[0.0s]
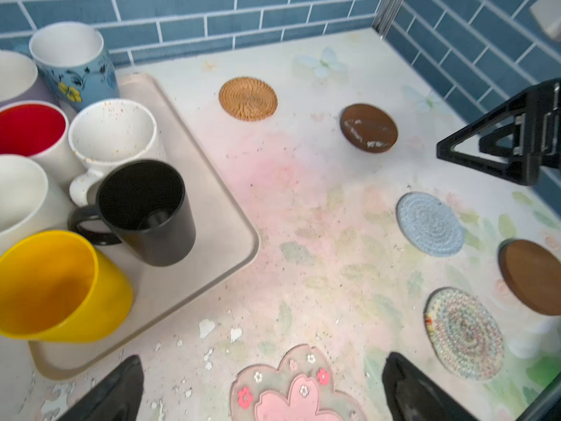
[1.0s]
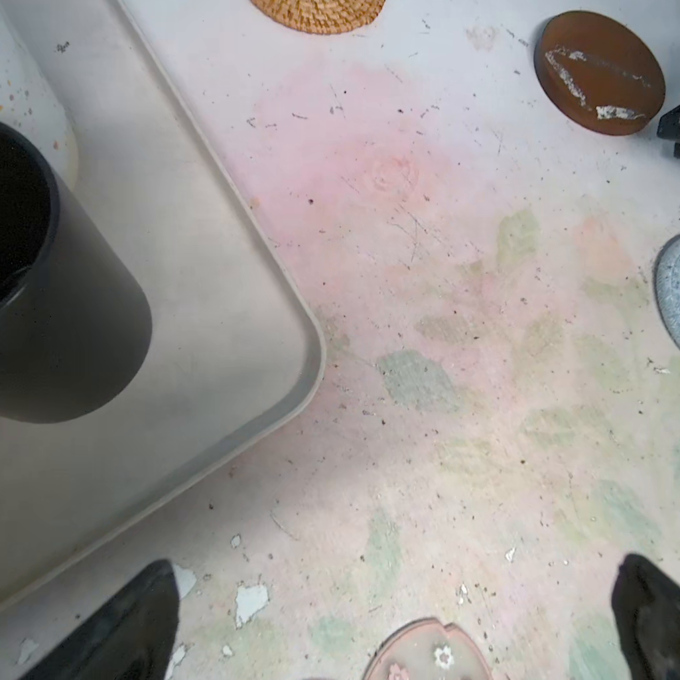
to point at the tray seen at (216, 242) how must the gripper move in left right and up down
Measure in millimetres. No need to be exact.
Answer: 96 mm left and 11 mm up in the gripper's own frame.
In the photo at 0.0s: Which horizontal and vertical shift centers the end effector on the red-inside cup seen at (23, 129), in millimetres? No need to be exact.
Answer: Approximately 287 mm left and 49 mm up.
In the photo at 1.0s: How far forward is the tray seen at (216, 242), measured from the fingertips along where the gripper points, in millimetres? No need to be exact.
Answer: 180 mm forward.
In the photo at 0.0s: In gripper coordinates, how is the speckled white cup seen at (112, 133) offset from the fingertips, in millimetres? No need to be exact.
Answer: 187 mm left, 42 mm up and 270 mm forward in the hand's frame.
